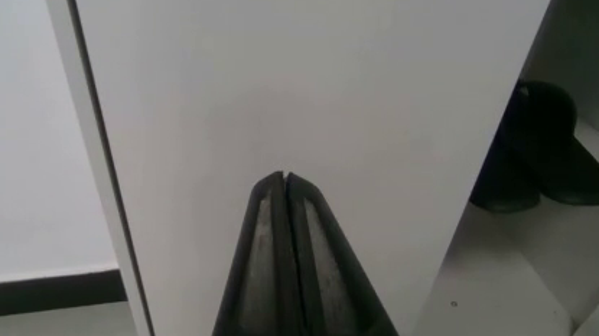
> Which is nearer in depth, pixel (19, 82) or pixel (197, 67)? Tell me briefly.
pixel (197, 67)
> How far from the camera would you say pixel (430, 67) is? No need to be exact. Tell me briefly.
Somewhere near 26 centimeters.
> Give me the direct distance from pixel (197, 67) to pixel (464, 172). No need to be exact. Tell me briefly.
About 19 centimeters apart.
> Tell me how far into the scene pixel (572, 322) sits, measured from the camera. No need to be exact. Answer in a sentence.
It's 61 centimeters away.
